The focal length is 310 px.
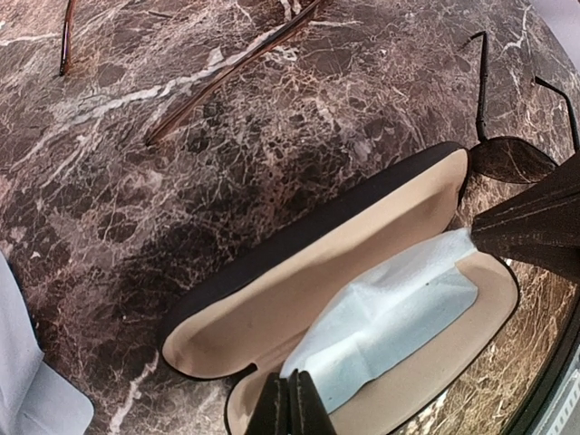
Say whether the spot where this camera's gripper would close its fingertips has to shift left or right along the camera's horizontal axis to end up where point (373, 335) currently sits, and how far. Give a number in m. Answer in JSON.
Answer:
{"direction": "right", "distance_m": 0.041}

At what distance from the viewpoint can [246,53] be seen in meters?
0.157

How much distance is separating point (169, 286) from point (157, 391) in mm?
53

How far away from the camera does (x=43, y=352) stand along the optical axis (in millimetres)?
114

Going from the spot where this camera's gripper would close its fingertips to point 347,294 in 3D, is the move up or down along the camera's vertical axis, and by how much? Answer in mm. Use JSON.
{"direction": "up", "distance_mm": 25}

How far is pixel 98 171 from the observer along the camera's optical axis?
0.133 m

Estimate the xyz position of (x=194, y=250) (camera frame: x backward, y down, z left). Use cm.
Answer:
(-13.9, 1.5, 4.0)

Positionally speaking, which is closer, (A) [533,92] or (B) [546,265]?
(B) [546,265]

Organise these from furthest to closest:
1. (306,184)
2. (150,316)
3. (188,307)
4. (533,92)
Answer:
(533,92) > (306,184) > (150,316) > (188,307)

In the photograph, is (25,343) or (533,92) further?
(533,92)

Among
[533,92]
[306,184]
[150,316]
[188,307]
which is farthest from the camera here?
[533,92]

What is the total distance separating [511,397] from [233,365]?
223 mm

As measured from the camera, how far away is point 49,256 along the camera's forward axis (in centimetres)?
12.2

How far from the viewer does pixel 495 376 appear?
0.169m

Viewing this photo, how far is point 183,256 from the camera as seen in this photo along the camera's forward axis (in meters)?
0.137

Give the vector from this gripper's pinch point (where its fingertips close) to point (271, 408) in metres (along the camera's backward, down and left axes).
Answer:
(0.022, -0.005, 0.005)

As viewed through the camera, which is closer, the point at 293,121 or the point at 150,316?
the point at 150,316

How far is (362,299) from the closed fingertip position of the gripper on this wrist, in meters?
0.043

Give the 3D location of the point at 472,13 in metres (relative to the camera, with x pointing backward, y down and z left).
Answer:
(-0.217, -0.200, -0.185)

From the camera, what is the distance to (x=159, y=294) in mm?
133

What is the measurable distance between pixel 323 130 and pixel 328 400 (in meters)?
0.134

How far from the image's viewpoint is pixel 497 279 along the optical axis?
0.432ft

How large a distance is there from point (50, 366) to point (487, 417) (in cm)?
28.4

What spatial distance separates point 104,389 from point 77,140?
0.125 meters

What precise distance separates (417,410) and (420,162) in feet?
0.336

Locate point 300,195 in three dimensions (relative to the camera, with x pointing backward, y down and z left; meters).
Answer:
(-0.153, -0.012, -0.009)

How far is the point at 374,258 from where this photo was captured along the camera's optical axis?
0.444 ft
